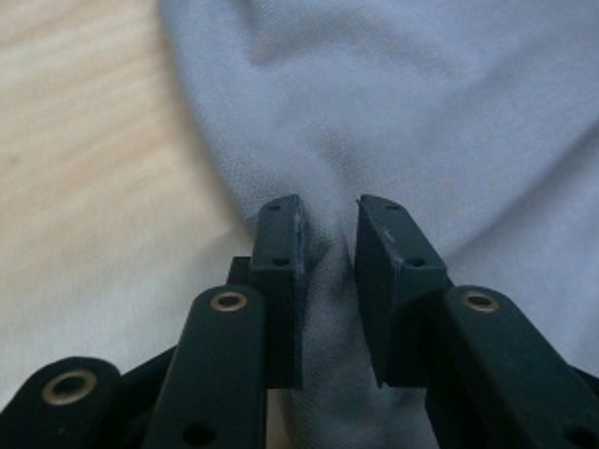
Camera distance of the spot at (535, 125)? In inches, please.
5.0

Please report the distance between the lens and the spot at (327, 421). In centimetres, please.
8.1

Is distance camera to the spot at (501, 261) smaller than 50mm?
no

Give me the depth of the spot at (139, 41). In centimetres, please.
15.1

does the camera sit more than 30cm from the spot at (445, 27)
no

